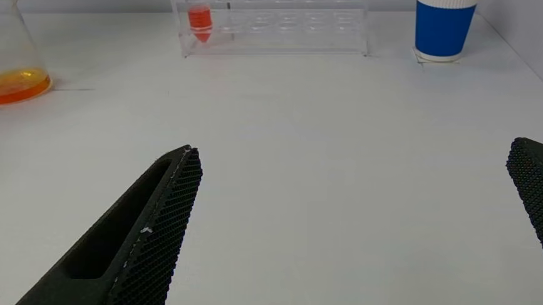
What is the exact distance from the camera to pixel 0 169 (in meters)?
0.374

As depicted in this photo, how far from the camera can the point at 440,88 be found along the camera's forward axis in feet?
1.426

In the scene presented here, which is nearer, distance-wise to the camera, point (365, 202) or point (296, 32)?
point (365, 202)

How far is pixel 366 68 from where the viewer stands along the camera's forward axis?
486 mm

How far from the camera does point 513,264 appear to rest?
0.798ft

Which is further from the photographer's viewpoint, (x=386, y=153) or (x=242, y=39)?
(x=242, y=39)

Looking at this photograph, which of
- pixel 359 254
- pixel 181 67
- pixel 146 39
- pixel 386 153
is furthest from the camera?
pixel 146 39

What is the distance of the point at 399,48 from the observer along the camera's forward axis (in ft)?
1.733

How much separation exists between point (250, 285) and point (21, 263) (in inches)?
6.06

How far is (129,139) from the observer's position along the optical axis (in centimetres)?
39.8

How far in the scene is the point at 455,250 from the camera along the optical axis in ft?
0.844

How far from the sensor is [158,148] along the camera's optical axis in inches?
15.06

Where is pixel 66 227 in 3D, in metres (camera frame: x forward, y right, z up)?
(0.309, -0.145, -0.054)

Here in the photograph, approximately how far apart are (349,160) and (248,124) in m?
0.111

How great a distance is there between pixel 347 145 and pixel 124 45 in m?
0.374

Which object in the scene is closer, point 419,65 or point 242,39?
point 419,65

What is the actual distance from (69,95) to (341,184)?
32.6 centimetres

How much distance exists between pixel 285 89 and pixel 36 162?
0.243 m

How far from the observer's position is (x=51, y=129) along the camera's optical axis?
0.422 meters

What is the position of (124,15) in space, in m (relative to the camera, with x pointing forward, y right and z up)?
(0.693, -0.231, 0.218)

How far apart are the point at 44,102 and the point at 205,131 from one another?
19.2 centimetres

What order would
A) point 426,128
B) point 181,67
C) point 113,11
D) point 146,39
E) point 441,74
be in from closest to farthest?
1. point 426,128
2. point 441,74
3. point 181,67
4. point 146,39
5. point 113,11

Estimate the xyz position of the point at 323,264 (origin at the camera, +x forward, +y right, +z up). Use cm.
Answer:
(26.0, 3.4, -7.3)
